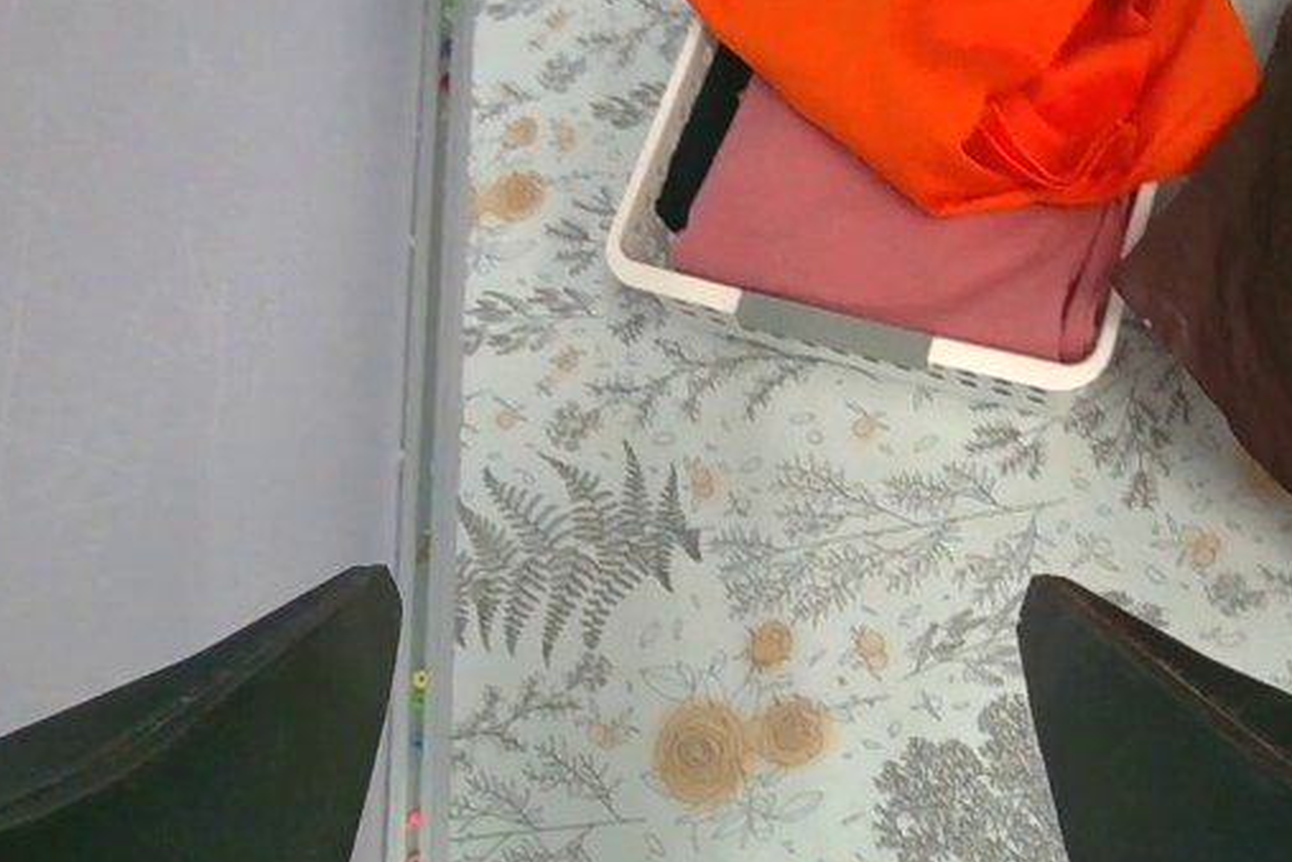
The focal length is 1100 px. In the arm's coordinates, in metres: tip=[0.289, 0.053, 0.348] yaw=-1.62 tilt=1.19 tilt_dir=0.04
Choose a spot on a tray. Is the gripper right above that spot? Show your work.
Tray: at (870, 330)
Spot straight below the gripper: (890, 734)
Offset right in the picture: about 0.004 m
Offset up in the picture: about 0.147 m
Picture right, in the arm's axes = (cos(yaw), sin(yaw)) = (cos(-1.62), sin(-1.62)) = (-0.049, -0.999)
Picture up, in the arm's axes = (-sin(yaw), cos(yaw)) = (0.999, -0.049)
Move = offset right * picture right + offset up * picture up = 0.004 * (-0.049, -0.999) + 0.147 * (0.999, -0.049) = (0.147, -0.011) m
Goal = tip + move = (0.289, 0.053) + (0.147, -0.011) = (0.436, 0.042) m
Distance to move = sqrt(0.147^2 + (-0.011)^2) = 0.147 m
Lined up (within 0.02 m)? 0.147 >= 0.02, so no
